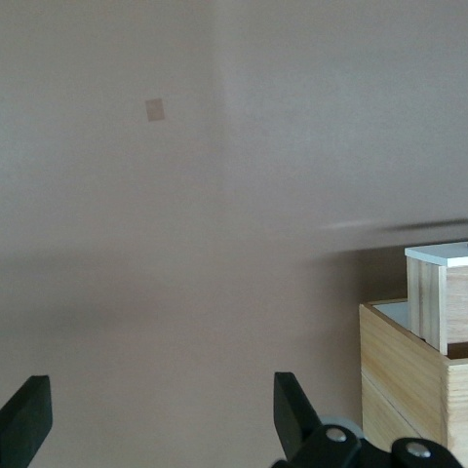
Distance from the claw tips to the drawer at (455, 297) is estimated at 17.1 in.
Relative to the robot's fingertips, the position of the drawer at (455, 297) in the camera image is higher.
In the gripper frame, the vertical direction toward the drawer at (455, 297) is down.
